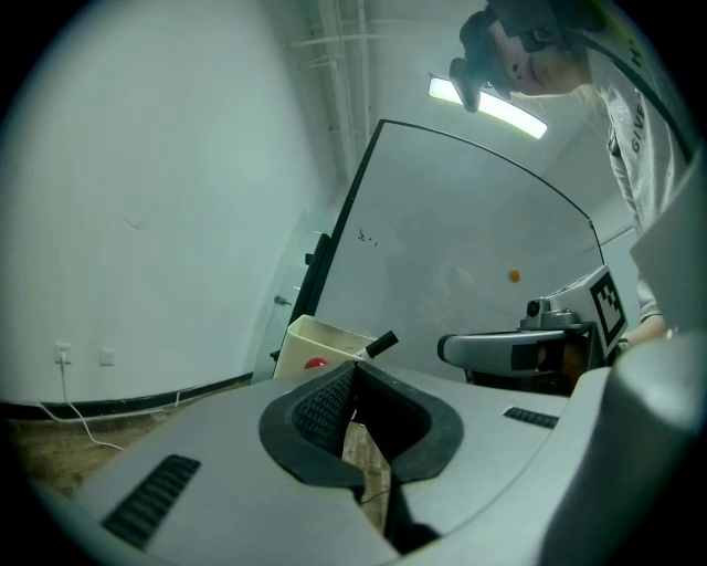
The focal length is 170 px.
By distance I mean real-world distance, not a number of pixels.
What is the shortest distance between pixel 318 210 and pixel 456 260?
2.400 m

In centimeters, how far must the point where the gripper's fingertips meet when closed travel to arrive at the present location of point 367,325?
19.8

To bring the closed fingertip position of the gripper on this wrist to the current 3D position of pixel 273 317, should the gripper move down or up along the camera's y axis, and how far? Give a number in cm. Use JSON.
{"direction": "down", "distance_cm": 35.8}

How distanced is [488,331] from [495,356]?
0.278 m

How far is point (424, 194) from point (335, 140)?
8.578 ft

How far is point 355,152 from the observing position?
2262mm

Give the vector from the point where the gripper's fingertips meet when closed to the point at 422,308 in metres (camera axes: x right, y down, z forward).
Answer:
(0.127, 0.000, 0.201)

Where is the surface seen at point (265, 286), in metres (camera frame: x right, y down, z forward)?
(-0.930, 0.056, 1.652)

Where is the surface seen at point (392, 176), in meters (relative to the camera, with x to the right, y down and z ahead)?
(0.107, -0.286, 0.403)

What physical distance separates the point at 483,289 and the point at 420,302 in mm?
161

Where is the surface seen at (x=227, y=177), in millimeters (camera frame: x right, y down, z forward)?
(-904, -747, 909)

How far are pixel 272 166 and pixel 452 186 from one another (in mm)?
1586

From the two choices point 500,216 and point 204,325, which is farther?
point 204,325

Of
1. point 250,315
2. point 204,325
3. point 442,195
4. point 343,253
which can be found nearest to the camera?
point 343,253

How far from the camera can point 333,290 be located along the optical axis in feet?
1.069

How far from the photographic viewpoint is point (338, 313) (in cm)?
31.3

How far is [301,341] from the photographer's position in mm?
193

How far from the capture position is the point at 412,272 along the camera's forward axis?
0.330 metres

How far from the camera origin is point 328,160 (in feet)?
7.254

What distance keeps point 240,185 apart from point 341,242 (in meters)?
1.288

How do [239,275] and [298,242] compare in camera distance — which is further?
[298,242]

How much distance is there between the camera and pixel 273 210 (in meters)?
1.501

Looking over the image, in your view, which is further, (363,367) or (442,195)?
(442,195)

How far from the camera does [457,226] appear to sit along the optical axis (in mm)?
361

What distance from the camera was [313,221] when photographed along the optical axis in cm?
230.1

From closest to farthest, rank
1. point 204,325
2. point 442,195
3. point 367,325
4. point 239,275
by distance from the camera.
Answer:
point 367,325 → point 442,195 → point 204,325 → point 239,275

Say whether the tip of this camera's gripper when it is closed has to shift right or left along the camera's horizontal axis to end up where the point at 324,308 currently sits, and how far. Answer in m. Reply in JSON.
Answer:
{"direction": "left", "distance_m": 0.064}
